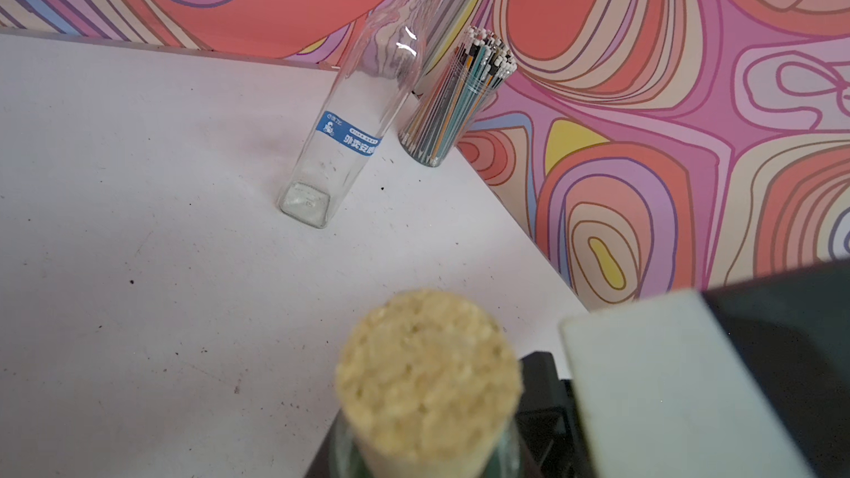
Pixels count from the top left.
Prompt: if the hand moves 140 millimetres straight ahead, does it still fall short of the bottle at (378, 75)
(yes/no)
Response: Yes

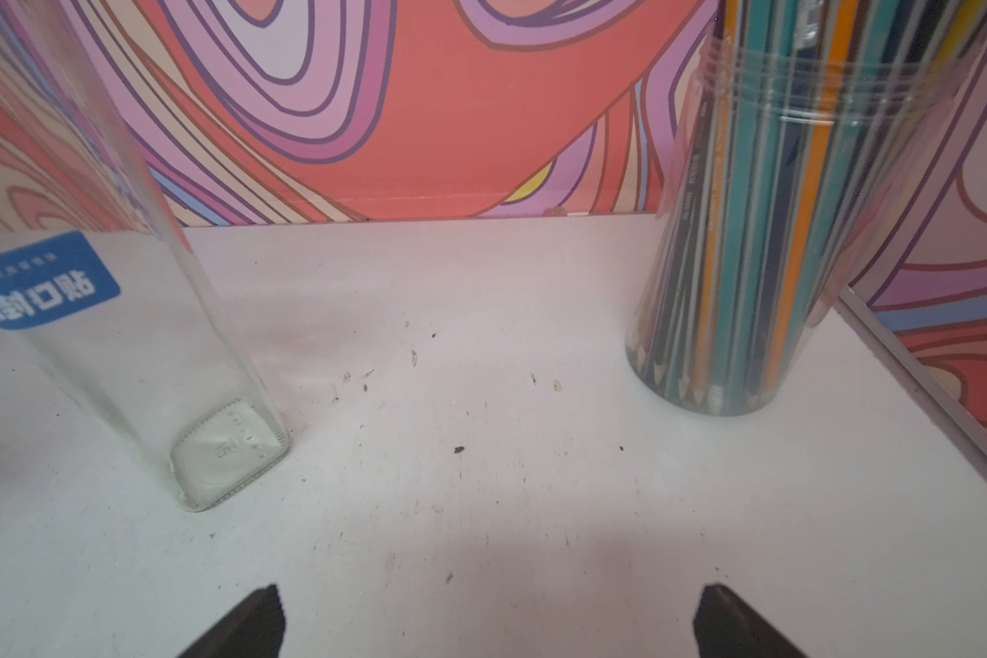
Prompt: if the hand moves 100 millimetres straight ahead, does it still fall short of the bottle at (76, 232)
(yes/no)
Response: No

